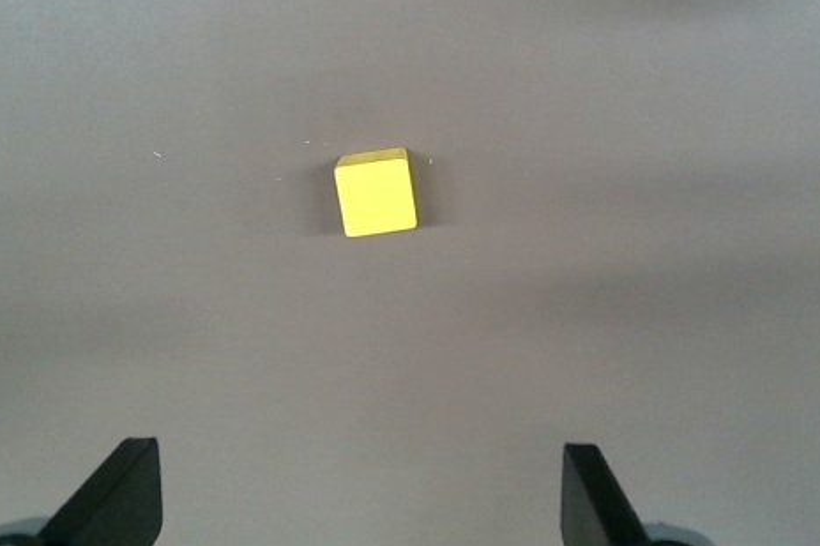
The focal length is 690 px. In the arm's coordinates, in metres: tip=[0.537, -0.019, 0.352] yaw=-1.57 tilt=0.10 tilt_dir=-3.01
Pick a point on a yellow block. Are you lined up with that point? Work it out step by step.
Yellow block: at (375, 181)
Going straight down, the gripper lands at: (385, 203)
Error right in the picture ≈ -0.006 m
Error up in the picture ≈ 0.016 m
Picture right, in the arm's axes = (cos(yaw), sin(yaw)) = (cos(-1.57), sin(-1.57)) = (0.001, -1.000)
Picture up, in the arm's axes = (-sin(yaw), cos(yaw)) = (1.000, 0.001)
Move = error right × picture right + error up × picture up = -0.006 × (0.001, -1.000) + 0.016 × (1.000, 0.001) = (0.016, 0.006) m
Target = tip + move = (0.537, -0.019) + (0.016, 0.006) = (0.553, -0.013) m
Length of the move = √(0.016² + 0.006²) = 0.017 m
Lined up (within 0.02 m)? 0.017 < 0.02, so yes
